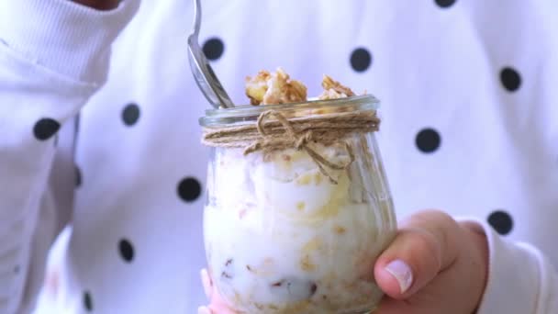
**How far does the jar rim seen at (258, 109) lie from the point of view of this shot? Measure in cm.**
~42.9 centimeters

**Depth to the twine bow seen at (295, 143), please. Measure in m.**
~0.423 meters

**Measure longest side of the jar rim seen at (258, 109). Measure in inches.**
~3.2 inches

